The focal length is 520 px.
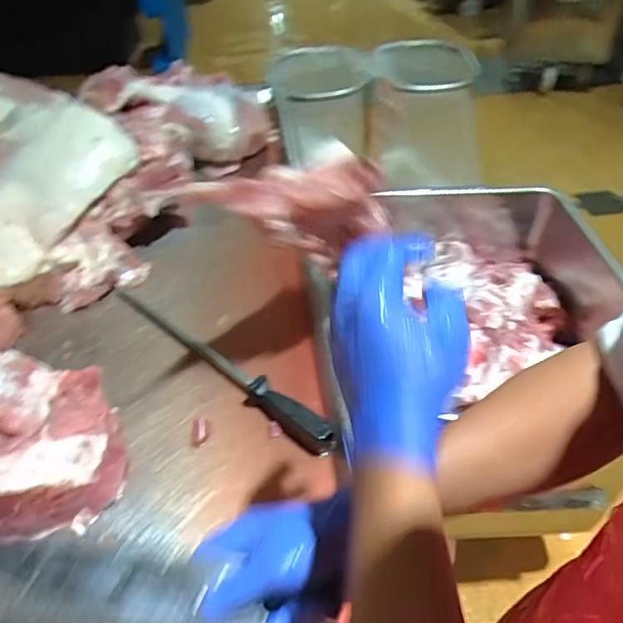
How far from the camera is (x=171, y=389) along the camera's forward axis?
26.52 inches

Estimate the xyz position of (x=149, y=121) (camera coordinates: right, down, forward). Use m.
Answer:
(-0.311, -0.366, 1.005)

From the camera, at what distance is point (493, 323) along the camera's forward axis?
3.724 ft

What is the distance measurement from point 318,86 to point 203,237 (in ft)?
3.388

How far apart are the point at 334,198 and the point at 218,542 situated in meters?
0.349

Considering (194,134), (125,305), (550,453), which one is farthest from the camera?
(194,134)

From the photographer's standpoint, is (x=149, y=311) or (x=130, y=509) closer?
(x=130, y=509)

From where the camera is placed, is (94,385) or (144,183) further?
(144,183)

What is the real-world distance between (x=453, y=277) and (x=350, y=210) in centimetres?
66.0

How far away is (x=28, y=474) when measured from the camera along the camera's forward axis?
1.666 ft

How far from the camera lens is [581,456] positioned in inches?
15.24

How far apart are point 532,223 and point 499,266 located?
13.0cm

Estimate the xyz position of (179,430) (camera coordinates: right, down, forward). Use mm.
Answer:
(-158, 143, 626)

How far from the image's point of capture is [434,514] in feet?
0.836

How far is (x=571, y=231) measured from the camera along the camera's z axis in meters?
1.336

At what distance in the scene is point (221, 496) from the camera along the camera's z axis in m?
0.568

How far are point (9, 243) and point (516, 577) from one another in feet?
4.108

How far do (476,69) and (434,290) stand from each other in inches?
66.89

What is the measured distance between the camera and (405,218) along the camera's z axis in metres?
1.265

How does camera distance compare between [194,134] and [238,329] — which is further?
[194,134]

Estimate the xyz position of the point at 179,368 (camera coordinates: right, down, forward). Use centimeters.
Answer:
(-17.7, 7.6, 69.9)

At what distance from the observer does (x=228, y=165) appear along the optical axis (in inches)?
41.75

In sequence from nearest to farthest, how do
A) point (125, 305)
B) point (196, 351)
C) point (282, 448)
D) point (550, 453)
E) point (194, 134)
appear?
1. point (550, 453)
2. point (282, 448)
3. point (196, 351)
4. point (125, 305)
5. point (194, 134)
